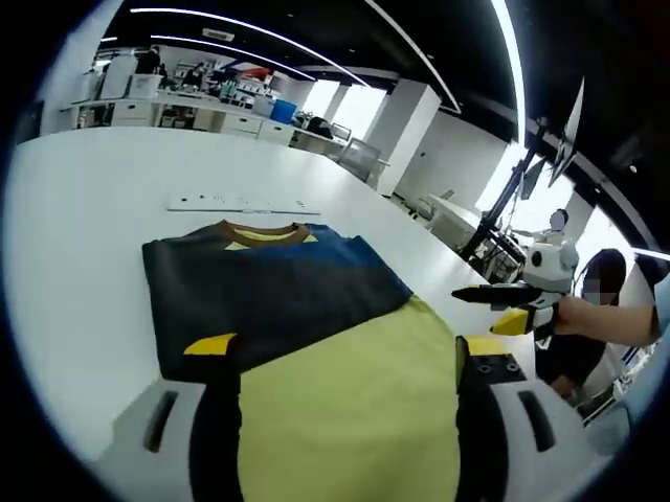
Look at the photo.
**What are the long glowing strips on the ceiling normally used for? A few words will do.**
Lighting the room

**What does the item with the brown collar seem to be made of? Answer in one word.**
Fabric

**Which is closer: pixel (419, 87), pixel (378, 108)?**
pixel (419, 87)

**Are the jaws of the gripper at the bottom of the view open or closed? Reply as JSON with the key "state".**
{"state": "open"}

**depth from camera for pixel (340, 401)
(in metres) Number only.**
0.15

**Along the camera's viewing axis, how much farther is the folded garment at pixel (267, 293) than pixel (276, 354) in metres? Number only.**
0.05

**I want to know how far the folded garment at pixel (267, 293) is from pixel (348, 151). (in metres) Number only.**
2.85

